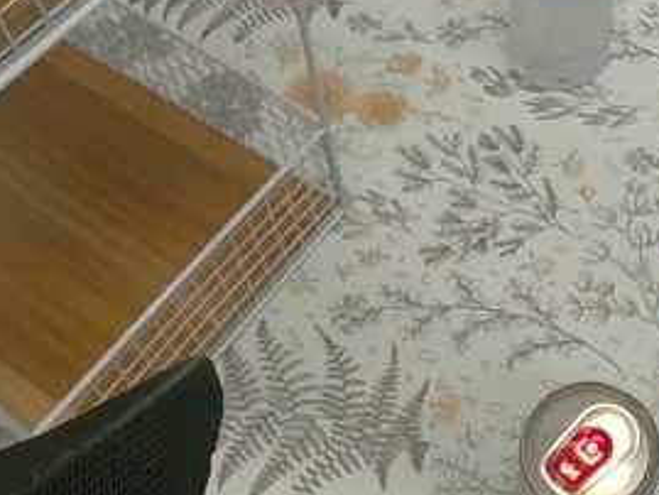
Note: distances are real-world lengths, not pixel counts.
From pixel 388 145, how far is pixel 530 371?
0.535ft

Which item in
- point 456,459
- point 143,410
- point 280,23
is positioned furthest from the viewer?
point 280,23

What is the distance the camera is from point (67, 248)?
55.2cm

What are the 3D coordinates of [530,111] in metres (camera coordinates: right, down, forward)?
(0.121, -0.082, 0.570)

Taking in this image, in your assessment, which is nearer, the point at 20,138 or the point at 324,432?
the point at 324,432

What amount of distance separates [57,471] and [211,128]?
1.601 ft

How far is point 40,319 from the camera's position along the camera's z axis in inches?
20.99

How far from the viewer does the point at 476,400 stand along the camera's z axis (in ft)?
1.605

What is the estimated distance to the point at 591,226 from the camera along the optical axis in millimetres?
527

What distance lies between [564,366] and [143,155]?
26.8 cm

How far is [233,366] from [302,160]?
0.127 meters

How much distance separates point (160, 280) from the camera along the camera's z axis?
0.535 metres

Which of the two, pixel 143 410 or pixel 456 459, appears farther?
pixel 456 459

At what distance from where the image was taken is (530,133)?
1.847ft

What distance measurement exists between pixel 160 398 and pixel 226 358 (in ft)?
1.295

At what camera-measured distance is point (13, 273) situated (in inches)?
21.61

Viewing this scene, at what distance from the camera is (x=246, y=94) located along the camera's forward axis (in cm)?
60.5

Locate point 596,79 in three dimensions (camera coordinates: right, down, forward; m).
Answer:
(0.164, -0.104, 0.576)

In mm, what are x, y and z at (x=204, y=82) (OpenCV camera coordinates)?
(-74, -101, 613)

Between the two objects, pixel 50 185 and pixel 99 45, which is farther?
pixel 99 45

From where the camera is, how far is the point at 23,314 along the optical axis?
53.6cm

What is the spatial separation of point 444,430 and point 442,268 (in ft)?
0.302

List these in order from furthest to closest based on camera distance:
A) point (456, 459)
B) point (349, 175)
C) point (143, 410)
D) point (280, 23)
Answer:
point (280, 23)
point (349, 175)
point (456, 459)
point (143, 410)
